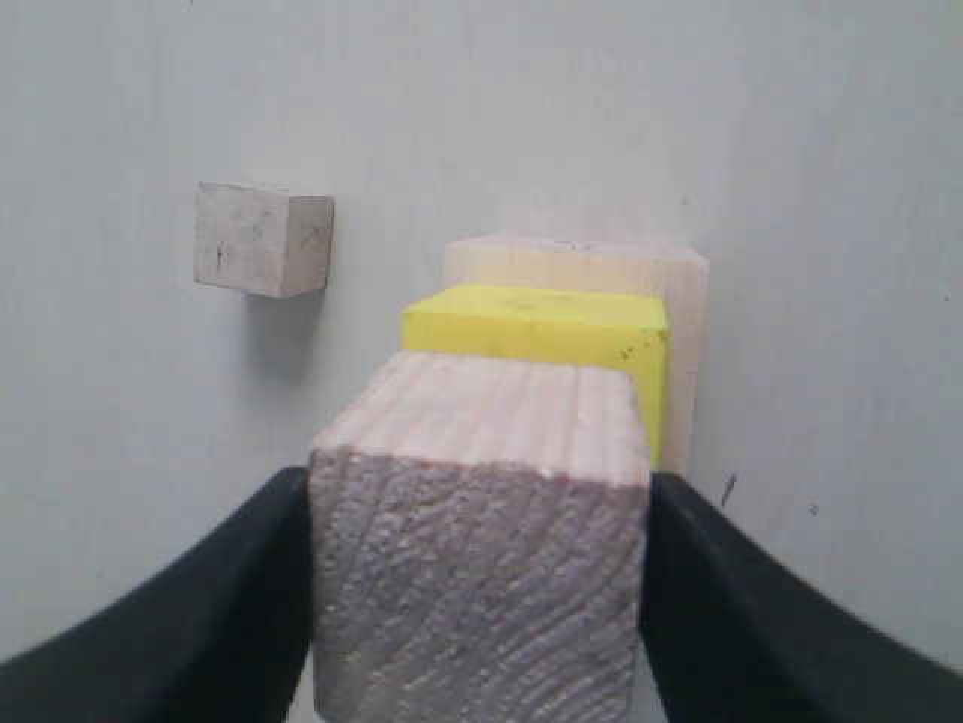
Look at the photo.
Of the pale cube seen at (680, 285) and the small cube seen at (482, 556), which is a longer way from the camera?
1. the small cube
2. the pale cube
2
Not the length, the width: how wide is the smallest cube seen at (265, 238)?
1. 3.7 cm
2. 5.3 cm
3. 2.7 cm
2
